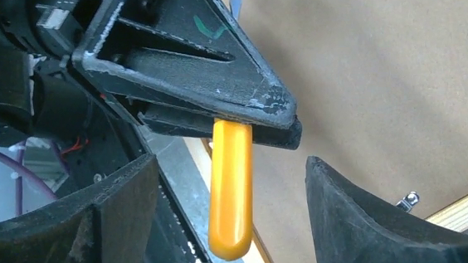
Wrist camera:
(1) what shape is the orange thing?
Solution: it's long and narrow with a rounded end.
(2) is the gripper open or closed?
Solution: it looks open
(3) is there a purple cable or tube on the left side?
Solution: yes, there is
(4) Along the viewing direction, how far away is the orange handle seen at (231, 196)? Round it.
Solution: 0.13 m
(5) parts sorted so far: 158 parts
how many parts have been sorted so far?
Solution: 158 parts have been sorted so far.
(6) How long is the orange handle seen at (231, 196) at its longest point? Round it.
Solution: 0.05 m
